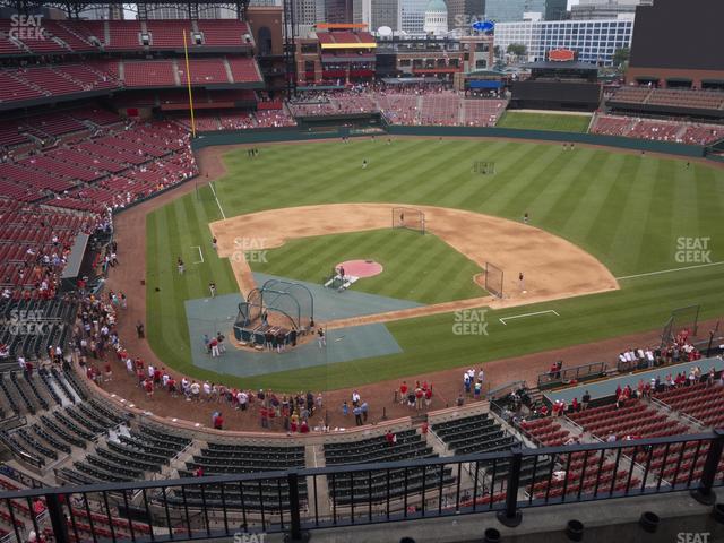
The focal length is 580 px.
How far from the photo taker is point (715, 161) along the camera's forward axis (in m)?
69.3

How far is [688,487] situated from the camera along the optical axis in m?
7.25

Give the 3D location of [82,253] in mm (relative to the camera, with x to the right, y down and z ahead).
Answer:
(-19282, -1208, 39625)

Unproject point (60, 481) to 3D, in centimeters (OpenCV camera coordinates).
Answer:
(-934, 650, 1783)

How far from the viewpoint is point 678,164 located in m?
67.3

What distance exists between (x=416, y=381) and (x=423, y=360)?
2.05 metres

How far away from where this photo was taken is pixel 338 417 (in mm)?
24922

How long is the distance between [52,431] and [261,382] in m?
9.17

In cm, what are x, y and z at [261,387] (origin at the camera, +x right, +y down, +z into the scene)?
(-472, 546, 2711)

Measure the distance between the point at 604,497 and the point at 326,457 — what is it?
48.3ft

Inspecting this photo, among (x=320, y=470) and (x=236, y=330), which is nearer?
(x=320, y=470)

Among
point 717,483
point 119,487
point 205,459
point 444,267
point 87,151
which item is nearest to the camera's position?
point 119,487

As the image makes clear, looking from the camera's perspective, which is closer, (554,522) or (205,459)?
(554,522)

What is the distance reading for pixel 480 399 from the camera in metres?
25.9

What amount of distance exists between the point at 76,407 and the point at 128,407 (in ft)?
7.74

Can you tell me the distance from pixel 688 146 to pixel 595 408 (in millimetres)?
61283

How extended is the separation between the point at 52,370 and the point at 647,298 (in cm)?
3263

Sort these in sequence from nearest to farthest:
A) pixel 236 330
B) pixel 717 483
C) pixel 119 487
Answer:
pixel 119 487 < pixel 717 483 < pixel 236 330

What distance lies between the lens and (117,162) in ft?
212

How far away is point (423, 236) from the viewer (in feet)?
149

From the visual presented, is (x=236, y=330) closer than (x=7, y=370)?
No

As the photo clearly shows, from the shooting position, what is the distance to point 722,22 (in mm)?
78125

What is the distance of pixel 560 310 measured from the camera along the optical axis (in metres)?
33.5
